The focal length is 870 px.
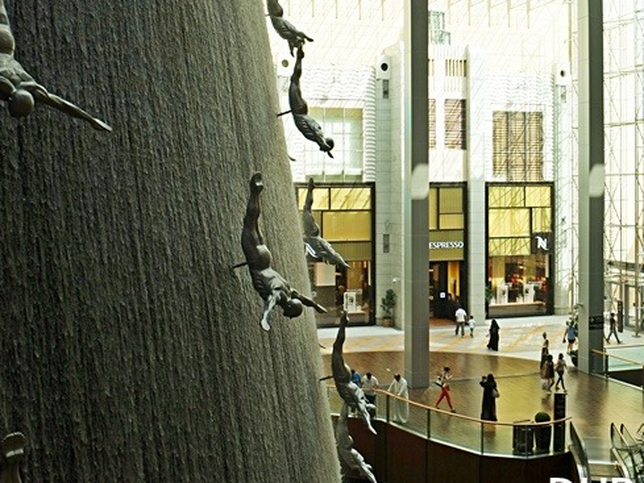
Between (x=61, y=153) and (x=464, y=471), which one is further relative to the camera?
(x=464, y=471)

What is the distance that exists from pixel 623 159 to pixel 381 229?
8260mm

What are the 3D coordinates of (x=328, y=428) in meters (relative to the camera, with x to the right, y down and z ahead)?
(0.04, 1.14, 5.34)

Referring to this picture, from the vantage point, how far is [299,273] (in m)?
5.55

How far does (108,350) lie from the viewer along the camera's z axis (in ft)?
10.6

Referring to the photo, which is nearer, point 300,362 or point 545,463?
point 300,362

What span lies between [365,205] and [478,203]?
4.06 meters

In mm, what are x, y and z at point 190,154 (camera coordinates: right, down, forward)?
(-586, -387, 3894)

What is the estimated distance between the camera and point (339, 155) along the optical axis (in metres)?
26.9

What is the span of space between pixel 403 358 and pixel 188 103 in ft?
56.4

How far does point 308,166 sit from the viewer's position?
2670 cm

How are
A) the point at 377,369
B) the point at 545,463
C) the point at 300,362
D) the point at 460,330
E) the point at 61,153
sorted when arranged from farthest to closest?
the point at 460,330 > the point at 377,369 > the point at 545,463 > the point at 300,362 > the point at 61,153

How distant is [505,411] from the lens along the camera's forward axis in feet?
50.2

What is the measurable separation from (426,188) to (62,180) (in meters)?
15.5

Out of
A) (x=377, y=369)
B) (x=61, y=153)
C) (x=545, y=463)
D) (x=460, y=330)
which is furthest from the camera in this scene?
(x=460, y=330)

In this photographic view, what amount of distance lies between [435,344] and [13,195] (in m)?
22.2

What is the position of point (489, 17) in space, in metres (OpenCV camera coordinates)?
(5.74, -7.69, 29.70)

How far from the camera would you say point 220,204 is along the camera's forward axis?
4035mm

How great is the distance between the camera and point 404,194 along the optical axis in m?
18.8

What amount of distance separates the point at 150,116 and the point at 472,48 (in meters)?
25.9

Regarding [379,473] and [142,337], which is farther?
[379,473]

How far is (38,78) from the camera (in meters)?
3.29

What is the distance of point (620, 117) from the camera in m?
27.9
